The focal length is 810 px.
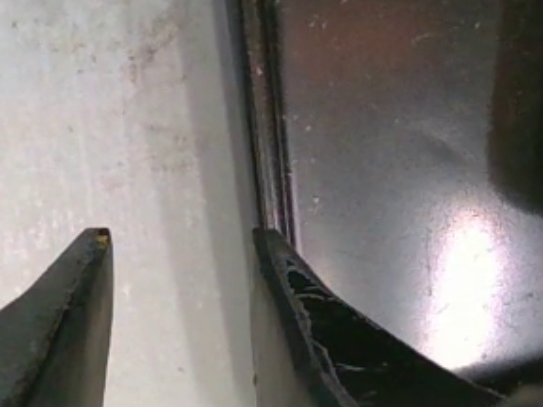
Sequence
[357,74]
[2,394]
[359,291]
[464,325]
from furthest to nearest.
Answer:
[464,325]
[359,291]
[357,74]
[2,394]

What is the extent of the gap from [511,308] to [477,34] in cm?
9.9

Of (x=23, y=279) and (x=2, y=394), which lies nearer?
(x=2, y=394)

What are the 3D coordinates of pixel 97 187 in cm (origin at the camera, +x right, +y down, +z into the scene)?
(-4.1, -0.4, 18.7)

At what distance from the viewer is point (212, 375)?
0.23 meters

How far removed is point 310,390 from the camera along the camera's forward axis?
0.259 feet

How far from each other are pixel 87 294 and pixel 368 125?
111 mm

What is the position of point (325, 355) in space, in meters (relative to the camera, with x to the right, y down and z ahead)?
(0.005, 0.016, 0.089)

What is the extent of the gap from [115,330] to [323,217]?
6.2 cm

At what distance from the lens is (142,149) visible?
0.608 feet

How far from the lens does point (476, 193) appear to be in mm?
229

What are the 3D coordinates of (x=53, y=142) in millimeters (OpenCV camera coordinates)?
(-49, -14, 176)

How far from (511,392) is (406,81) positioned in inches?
5.31

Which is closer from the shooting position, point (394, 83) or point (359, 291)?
point (394, 83)

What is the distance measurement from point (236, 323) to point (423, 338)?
63 millimetres

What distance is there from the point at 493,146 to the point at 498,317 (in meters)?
0.07

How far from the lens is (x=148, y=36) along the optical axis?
0.559ft

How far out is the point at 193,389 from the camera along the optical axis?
235 millimetres

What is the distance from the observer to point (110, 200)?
0.19 metres

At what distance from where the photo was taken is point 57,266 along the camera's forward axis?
0.12 metres

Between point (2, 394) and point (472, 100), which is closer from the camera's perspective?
point (2, 394)

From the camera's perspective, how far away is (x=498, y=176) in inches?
8.98

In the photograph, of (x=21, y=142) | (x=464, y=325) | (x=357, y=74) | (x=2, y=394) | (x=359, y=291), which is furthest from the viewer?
(x=464, y=325)
